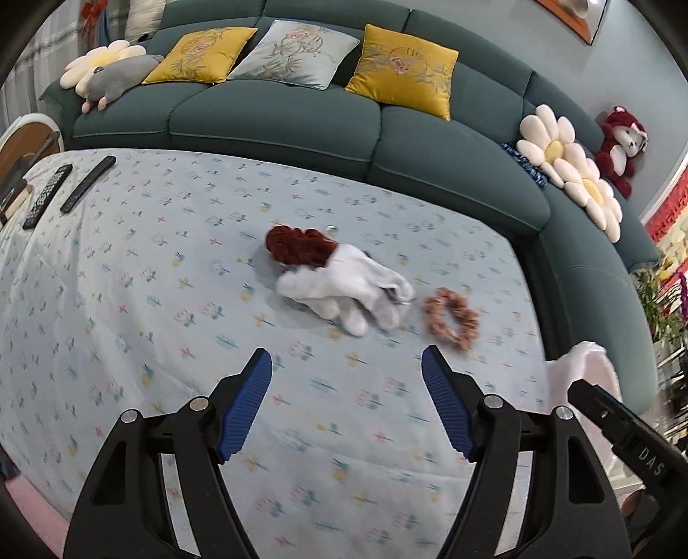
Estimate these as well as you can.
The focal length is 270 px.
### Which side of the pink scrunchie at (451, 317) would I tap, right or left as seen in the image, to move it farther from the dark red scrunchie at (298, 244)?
Left.

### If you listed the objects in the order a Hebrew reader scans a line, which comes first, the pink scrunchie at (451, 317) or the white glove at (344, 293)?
The pink scrunchie.

